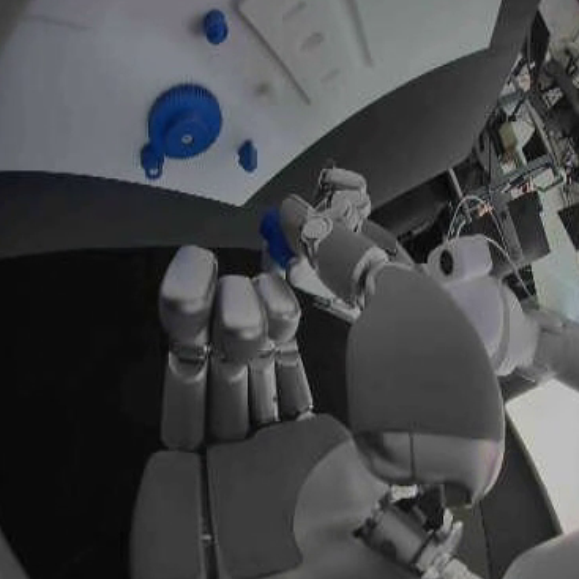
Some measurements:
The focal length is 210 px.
Q1. Depth of point 182,207 from the viewer?
[A] 263 millimeters [B] 444 millimeters
A1. [A] 263 millimeters

Q2. Now find how far point 280,152 is from point 240,160.
[A] 59 millimeters [B] 111 millimeters
A2. [A] 59 millimeters

Q3. What's the z-distance of point 243,161 from the camera?
[A] 398 millimeters [B] 205 millimeters [C] 1505 millimeters [D] 774 millimeters
A3. [B] 205 millimeters

Q4. Out of point 280,152 and point 240,160, which one is the farther away?
[A] point 280,152 [B] point 240,160
A4. [A] point 280,152

Q5. Judging from the image, how far is point 182,207 from point 243,161?
[A] 503 millimeters [B] 240 millimeters [C] 115 millimeters [D] 1054 millimeters
A5. [C] 115 millimeters

Q6. How far does point 458,103 lie from the point of view of this shot?
[A] 130 millimeters [B] 218 millimeters
A6. [B] 218 millimeters

